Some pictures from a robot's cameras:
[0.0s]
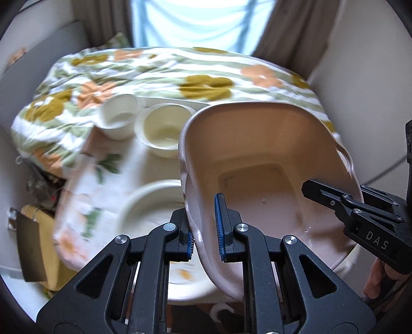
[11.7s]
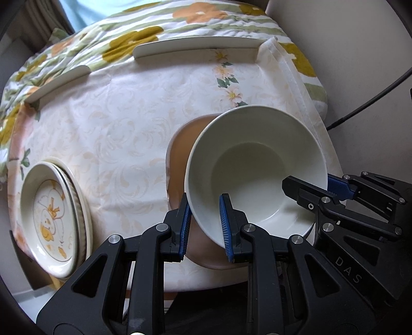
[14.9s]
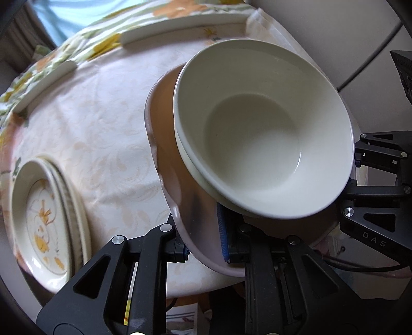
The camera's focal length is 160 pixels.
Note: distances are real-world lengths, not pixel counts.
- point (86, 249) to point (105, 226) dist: 38 millimetres
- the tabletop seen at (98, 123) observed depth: 175 millimetres
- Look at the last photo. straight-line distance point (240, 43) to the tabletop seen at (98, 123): 193 millimetres
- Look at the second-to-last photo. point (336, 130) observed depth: 565 millimetres
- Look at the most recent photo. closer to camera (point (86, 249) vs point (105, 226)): point (86, 249)
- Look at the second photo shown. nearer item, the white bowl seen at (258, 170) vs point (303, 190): point (303, 190)
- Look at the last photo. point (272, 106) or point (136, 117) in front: point (272, 106)
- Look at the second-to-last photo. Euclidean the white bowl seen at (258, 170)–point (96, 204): 212 millimetres
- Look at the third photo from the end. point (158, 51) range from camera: 856 millimetres
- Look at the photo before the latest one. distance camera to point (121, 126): 212 millimetres
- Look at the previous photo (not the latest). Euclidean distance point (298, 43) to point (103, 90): 1035 millimetres
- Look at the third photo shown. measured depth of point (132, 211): 147 millimetres
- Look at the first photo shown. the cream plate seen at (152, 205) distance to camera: 226 millimetres
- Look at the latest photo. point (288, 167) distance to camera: 118 millimetres
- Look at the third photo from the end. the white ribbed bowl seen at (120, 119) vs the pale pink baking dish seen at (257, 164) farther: the white ribbed bowl
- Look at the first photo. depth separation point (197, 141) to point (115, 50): 744 millimetres
